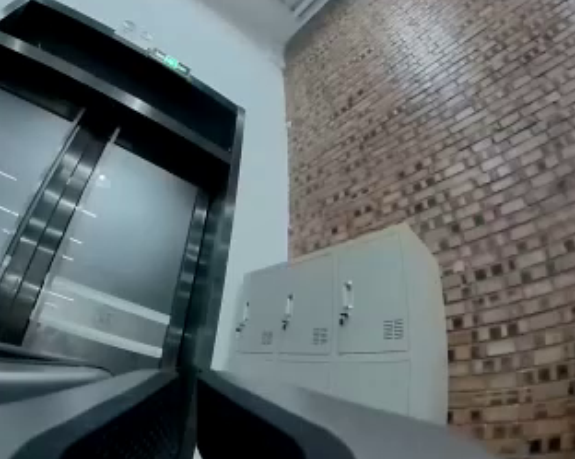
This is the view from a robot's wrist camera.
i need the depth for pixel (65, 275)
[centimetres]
104.8 cm, roughly.
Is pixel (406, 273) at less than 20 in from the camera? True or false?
False
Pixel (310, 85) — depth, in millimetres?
Estimated at 2781 mm.
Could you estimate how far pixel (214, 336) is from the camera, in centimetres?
Depth: 135.7 cm.
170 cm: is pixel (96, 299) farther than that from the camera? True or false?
False
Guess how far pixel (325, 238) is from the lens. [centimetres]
Around 188.5 cm.
